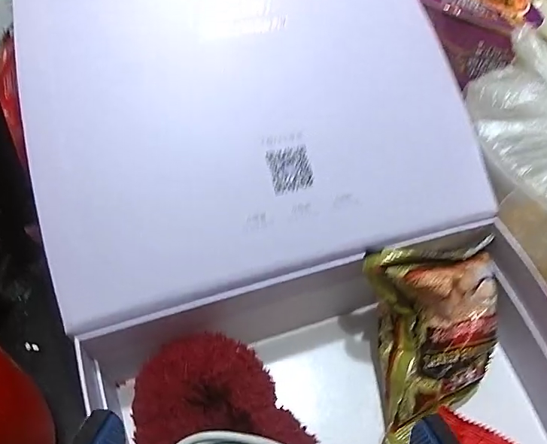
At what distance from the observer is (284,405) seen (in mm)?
215

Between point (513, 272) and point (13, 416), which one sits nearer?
point (13, 416)

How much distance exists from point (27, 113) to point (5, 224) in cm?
6.5

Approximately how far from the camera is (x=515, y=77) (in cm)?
25.4

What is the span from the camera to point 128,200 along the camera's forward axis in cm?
18.9

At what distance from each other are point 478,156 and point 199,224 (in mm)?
153

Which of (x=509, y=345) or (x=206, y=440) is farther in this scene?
(x=509, y=345)

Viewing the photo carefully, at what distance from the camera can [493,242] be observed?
234mm

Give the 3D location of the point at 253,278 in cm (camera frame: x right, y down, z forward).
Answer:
(-0.9, 2.4, 19.5)

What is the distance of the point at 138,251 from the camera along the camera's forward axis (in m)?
0.186

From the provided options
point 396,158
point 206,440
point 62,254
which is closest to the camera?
point 206,440

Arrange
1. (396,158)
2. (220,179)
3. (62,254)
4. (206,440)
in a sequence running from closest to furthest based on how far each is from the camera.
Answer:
(206,440), (62,254), (220,179), (396,158)

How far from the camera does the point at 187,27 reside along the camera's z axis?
211mm

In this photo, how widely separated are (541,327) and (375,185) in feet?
0.383

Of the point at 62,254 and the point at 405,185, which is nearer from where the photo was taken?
the point at 62,254

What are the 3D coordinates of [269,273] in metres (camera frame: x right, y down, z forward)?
(-0.002, 0.022, 0.197)

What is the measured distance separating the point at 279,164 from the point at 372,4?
11.6 cm

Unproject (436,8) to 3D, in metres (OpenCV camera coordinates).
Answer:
(0.126, -0.171, 0.319)

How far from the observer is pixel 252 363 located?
18.7 centimetres

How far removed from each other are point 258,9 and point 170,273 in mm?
140

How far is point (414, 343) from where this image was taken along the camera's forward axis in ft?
0.691

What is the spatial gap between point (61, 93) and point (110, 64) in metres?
0.026

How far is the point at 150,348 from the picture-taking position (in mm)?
196
